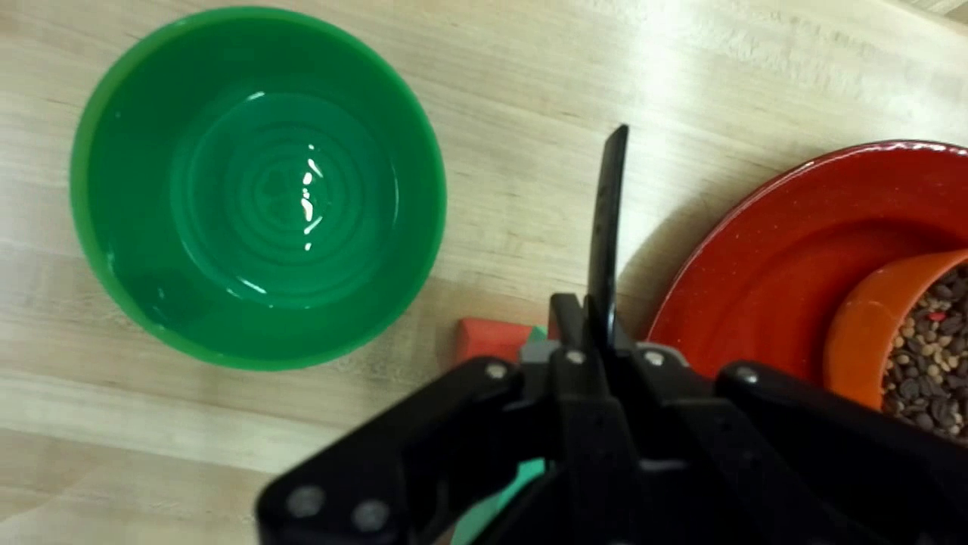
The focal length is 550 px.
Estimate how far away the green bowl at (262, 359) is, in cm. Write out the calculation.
Real size ≈ 12.1 cm
Opposite edges: (70, 188), (445, 188)
Size in the image = 445 − 70 = 375 px
Distance = focal length × real size / size in the image = 550 × 12.1 / 375 = 17.7 cm
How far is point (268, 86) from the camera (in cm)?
21.1
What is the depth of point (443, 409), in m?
0.104
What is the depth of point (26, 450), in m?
0.242
